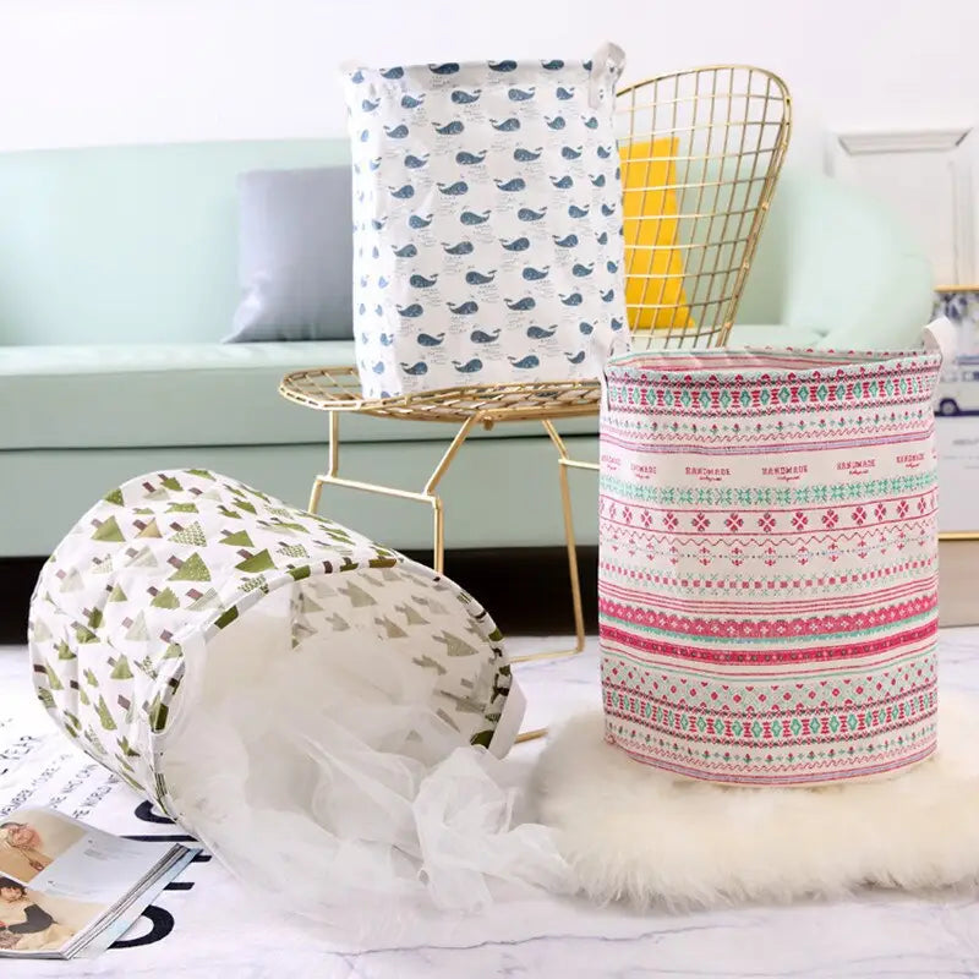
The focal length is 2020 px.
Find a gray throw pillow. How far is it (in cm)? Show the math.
Pixel: (295, 256)
Edges: (290, 339), (299, 170)
Apparent size = √((299 - 290)² + (339 - 170)²) = 169 px
Real size ≈ 33.4 cm
Distance from the camera = focal length × real size / apparent size = 2020 × 33.4 / 169 = 399.2 cm
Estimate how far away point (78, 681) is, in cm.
254.3
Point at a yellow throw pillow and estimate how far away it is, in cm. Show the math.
Pixel: (651, 231)
Edges: (646, 143), (658, 327)
Apparent size = √((658 - 646)² + (327 - 143)²) = 184 px
Real size ≈ 35.8 cm
Distance from the camera = focal length × real size / apparent size = 2020 × 35.8 / 184 = 393.0 cm
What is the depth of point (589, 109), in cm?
277.4
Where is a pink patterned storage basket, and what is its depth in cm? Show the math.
Pixel: (771, 563)
Edges: (767, 350), (775, 783)
Apparent size = √((775 - 767)² + (783 - 350)²) = 433 px
Real size ≈ 52.0 cm
Distance from the camera = focal length × real size / apparent size = 2020 × 52.0 / 433 = 242.6 cm
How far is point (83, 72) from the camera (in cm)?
444.2
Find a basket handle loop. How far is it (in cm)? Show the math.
Pixel: (605, 74)
Edges: (595, 108), (613, 44)
Apparent size = √((613 - 595)² + (108 - 44)²) = 66 px
Real size ≈ 9.1 cm
Distance from the camera = focal length × real size / apparent size = 2020 × 9.1 / 66 = 278.5 cm
